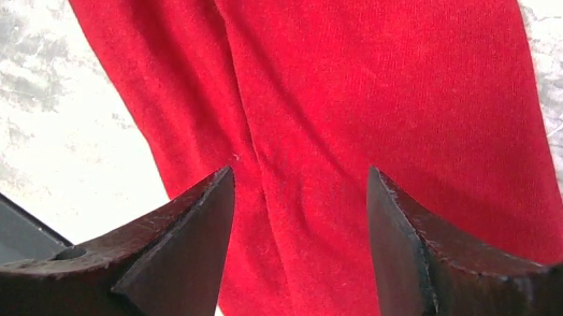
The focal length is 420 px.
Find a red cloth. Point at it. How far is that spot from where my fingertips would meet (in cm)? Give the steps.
Where the fingertips would meet: at (298, 179), depth ≈ 14.9 cm
Red cloth: at (303, 29), depth ≈ 20.0 cm
Forward = object depth - fingertip depth = 20.0 - 14.9 = 5.1 cm
Right of the fingertips ≈ 0.0 cm
Down from the fingertips ≈ -6.4 cm
Straight-line distance = √(forward² + right² + down²) = √(5.1² + 0.0² + (-6.4)²) = 8.2 cm
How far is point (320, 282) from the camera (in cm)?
22.2
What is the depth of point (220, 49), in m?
0.207
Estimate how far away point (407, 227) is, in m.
0.091
